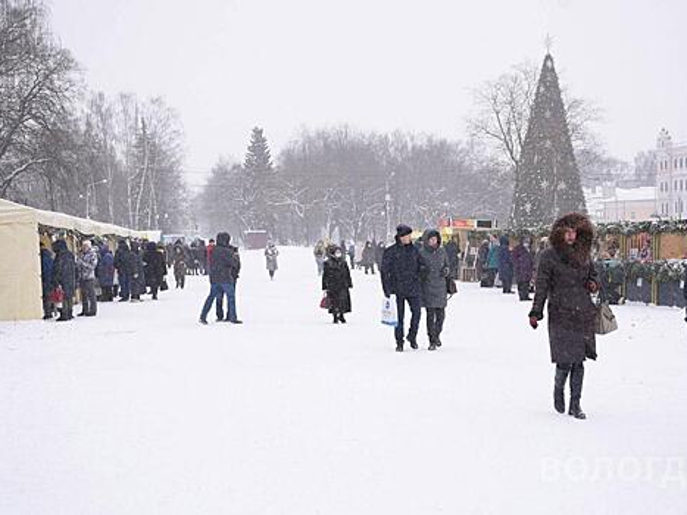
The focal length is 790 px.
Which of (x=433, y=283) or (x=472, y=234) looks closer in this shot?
(x=433, y=283)

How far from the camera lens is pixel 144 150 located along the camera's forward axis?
6287 centimetres

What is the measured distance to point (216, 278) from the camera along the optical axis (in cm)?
1555

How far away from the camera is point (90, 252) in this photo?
17823mm

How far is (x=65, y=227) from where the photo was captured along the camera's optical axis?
823 inches

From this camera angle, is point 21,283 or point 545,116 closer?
point 21,283

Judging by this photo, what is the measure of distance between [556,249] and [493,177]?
61194 millimetres

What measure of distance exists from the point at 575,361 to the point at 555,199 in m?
32.8

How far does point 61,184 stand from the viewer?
1344 inches

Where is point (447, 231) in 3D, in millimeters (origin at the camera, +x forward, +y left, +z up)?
(36658, -4853, 1195)

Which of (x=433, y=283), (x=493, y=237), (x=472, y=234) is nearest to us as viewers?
(x=433, y=283)

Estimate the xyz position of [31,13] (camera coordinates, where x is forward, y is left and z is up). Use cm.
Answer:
(3454, 1348, 1053)

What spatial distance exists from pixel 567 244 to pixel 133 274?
1782 centimetres

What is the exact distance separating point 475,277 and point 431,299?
21.4 m

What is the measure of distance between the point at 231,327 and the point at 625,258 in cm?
1087

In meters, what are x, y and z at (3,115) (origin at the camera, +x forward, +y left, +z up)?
(32.64, 13.87, 5.80)

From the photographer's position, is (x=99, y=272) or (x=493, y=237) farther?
(x=493, y=237)

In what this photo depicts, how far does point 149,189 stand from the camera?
71.8 metres

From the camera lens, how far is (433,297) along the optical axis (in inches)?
435

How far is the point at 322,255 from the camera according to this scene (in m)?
37.0

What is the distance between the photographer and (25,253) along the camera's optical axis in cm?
1684

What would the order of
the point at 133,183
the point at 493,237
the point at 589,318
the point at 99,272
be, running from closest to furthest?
the point at 589,318 < the point at 99,272 < the point at 493,237 < the point at 133,183

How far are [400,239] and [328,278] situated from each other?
197 inches
